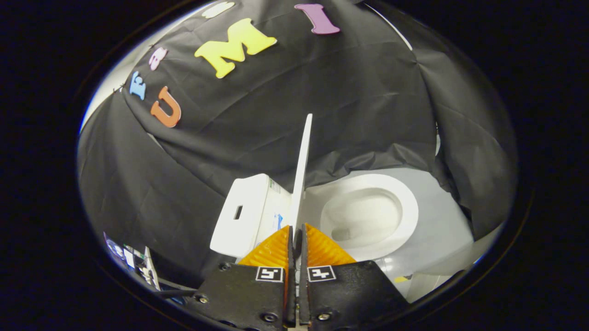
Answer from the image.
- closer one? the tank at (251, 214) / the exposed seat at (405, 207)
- The exposed seat
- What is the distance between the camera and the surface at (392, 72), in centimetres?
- 48.5 centimetres
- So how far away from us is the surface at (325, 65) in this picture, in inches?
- 22.3 inches
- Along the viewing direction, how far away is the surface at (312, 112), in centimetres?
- 80.3 centimetres
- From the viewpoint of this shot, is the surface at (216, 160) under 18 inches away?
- No
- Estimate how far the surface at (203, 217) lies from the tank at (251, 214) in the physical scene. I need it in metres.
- 0.957 metres
